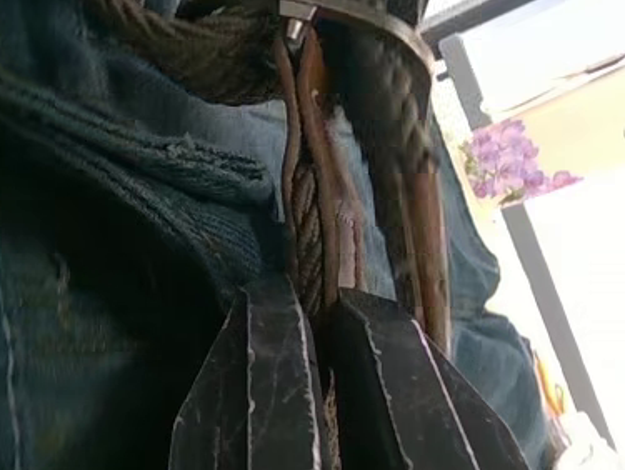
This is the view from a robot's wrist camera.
Prompt: Report the depth value at the spot at pixel [207, 464].
Response: Looks like 2.5 inches.

Prompt: Report the depth value at the belt located at [310, 244].
Response: Looks like 4.0 inches.

Prompt: Report the depth value at the spot at pixel [82, 155].
Response: Looks like 3.8 inches.

Prompt: Report the depth value at the spot at pixel [147, 50].
Response: Looks like 3.9 inches.

